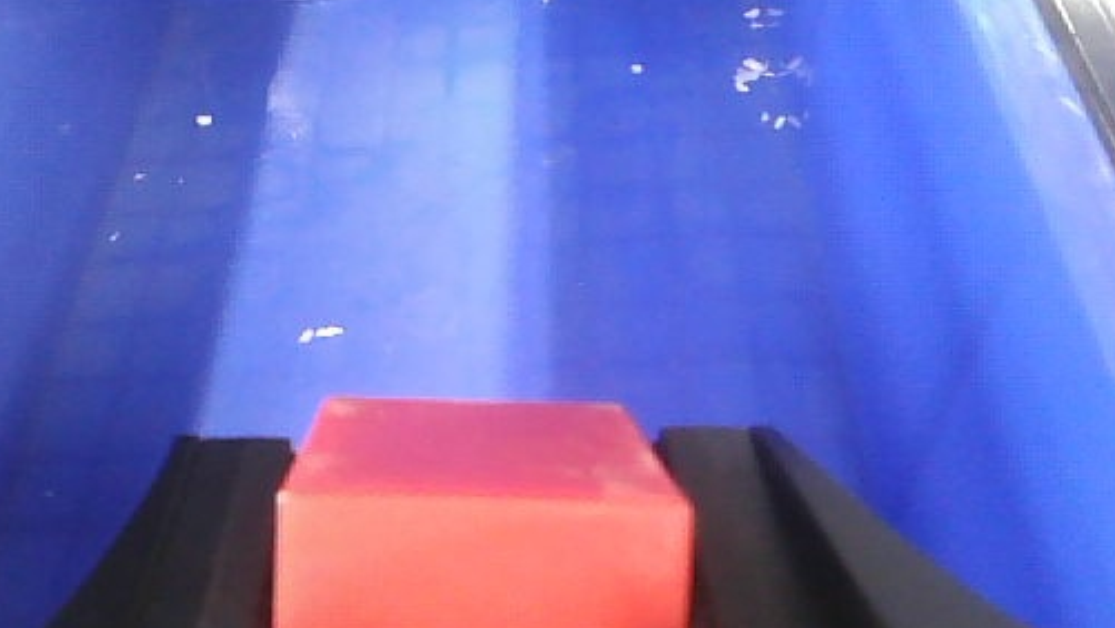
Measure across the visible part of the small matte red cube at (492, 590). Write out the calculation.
Actual span ≈ 3.4 cm
Edges: (274, 590), (693, 590)
Apparent span = 693 - 274 = 419 px
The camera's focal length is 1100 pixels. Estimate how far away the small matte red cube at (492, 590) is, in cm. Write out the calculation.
Distance = focal length × actual span / apparent span = 1100 × 3.4 / 419 = 8.9 cm
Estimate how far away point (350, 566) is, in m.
0.090
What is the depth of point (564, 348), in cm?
42.3
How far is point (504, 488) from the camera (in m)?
0.091
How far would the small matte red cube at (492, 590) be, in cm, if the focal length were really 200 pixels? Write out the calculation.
Distance = focal length × actual span / apparent span = 200 × 3.4 / 419 = 1.6 cm
